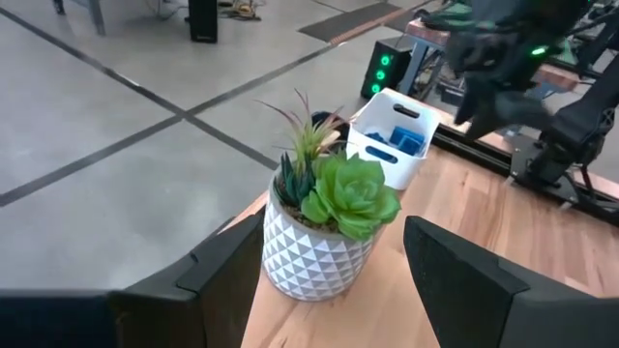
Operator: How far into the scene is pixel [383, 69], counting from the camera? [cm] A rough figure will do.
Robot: 247 centimeters
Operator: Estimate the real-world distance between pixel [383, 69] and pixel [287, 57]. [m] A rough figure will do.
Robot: 1.18 meters
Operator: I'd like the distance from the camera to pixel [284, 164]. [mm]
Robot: 313 millimeters
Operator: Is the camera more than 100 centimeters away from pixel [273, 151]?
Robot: yes
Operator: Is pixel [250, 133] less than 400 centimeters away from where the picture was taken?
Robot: yes
